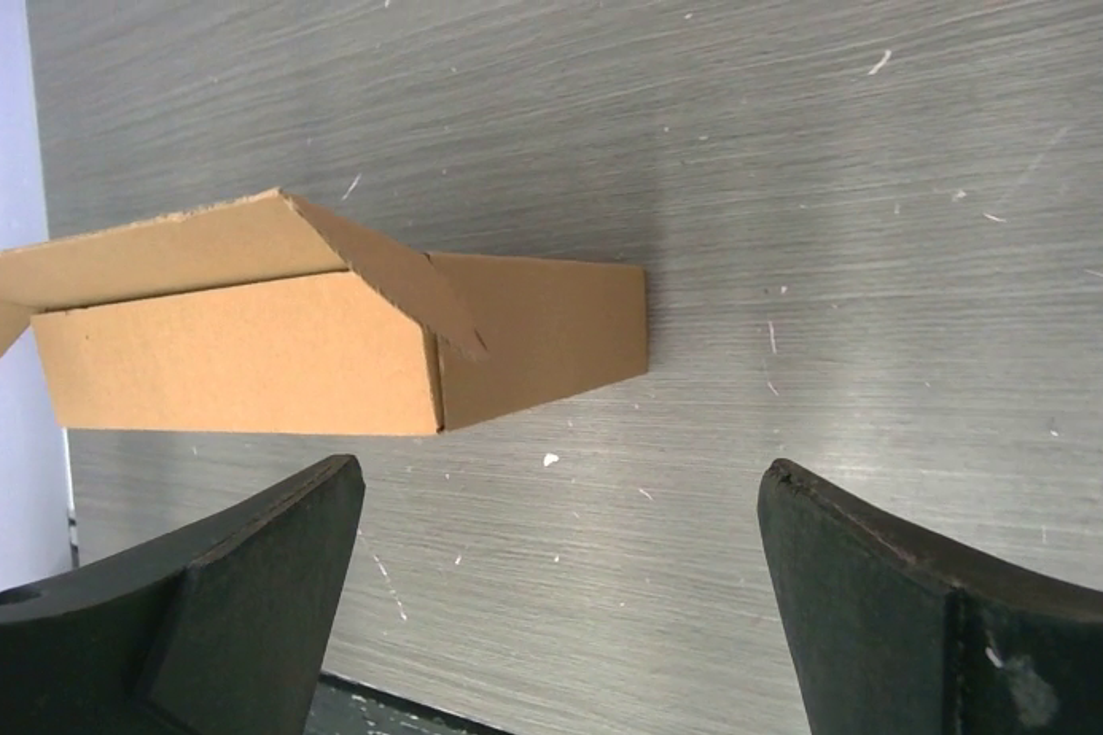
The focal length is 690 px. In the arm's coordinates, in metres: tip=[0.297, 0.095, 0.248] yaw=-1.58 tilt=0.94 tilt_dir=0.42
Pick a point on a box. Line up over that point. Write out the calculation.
Box: at (236, 317)
Going straight down, the gripper lands at: (784, 406)
Gap right in the image ≈ -0.171 m
Gap up in the image ≈ 0.041 m
Image right, in the arm's axes = (cos(yaw), sin(yaw)) = (cos(-1.58), sin(-1.58)) = (-0.009, -1.000)
Image up, in the arm's axes = (-sin(yaw), cos(yaw)) = (1.000, -0.009)
Move = gap right · image right + gap up · image up = -0.171 · (-0.009, -1.000) + 0.041 · (1.000, -0.009) = (0.043, 0.171) m
New position = tip + move = (0.297, 0.095) + (0.043, 0.171) = (0.340, 0.266) m
Distance to move = √(0.043² + 0.171²) = 0.176 m
Lined up to begin with (within 0.02 m)? 0.176 ≥ 0.02, so no
